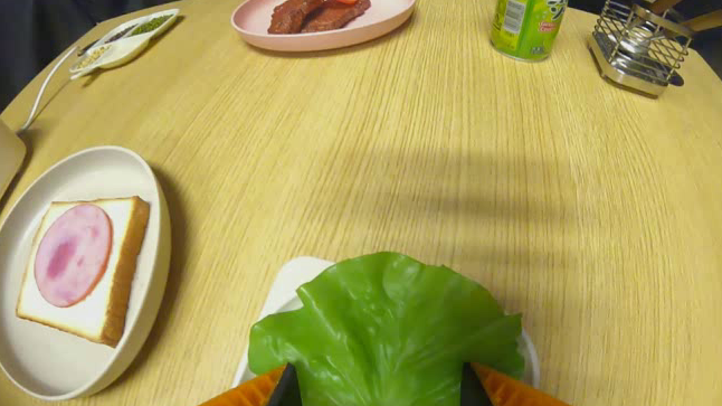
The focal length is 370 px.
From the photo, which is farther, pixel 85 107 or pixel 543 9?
pixel 85 107

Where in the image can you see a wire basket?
(638, 40)

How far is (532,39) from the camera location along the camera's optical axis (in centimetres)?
26.6

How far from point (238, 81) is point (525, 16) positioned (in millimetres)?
259

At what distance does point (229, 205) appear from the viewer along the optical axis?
0.227 meters

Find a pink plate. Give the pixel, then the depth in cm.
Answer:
[372, 13], 34.5 cm

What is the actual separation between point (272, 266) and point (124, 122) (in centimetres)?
24.7

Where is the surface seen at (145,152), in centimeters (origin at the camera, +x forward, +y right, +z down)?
(26.7, -18.0, -5.1)

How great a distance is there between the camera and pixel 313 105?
0.887 ft

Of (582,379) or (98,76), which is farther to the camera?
(98,76)

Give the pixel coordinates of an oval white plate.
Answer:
[43, 356]

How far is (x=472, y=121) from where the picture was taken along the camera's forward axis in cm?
24.6

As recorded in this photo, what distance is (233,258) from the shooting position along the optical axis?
206 mm

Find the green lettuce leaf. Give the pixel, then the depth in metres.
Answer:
[385,356], 0.132 metres

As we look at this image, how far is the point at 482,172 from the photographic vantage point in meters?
0.220

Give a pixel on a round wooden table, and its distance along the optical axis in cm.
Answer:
[439, 166], 22.7 cm

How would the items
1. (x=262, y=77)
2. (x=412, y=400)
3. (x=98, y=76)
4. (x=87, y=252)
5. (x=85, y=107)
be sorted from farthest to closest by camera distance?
(x=98, y=76) → (x=85, y=107) → (x=262, y=77) → (x=87, y=252) → (x=412, y=400)

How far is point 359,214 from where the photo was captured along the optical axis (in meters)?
0.213

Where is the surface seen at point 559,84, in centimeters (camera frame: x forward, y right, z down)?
(26.5, 16.7, -11.9)

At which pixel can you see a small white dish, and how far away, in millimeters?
[126,40], 395 millimeters

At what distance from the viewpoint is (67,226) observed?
18.9cm

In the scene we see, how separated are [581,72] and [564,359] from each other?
283 millimetres

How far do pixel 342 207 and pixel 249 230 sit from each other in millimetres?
59
